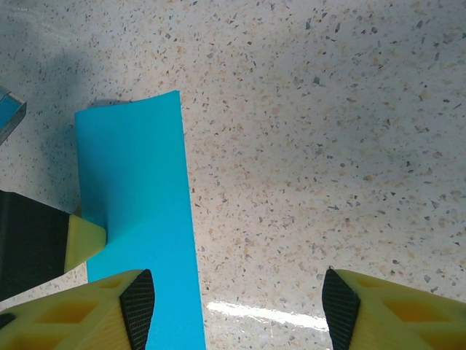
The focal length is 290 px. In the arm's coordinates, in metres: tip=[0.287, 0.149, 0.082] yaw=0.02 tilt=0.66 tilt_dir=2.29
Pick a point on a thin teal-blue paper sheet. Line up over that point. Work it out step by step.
Thin teal-blue paper sheet: pixel (132, 157)
Spot straight below the gripper: (297, 242)
Offset right in the picture ≈ -0.124 m
Offset up in the picture ≈ 0.054 m
Picture right, in the arm's axes = (cos(yaw), sin(yaw)) = (cos(0.02), sin(0.02)) = (1.000, 0.020)
Picture up, in the arm's axes = (-sin(yaw), cos(yaw)) = (-0.020, 1.000)
Move = offset right · picture right + offset up · picture up = -0.124 · (1.000, 0.020) + 0.054 · (-0.020, 1.000) = (-0.125, 0.052) m
Goal = tip + move = (0.287, 0.149) + (-0.125, 0.052) = (0.162, 0.201) m
Length of the move = √((-0.125)² + 0.052²) = 0.135 m
Lined up before moving (within 0.02 m)? 0.135 ≥ 0.02, so no
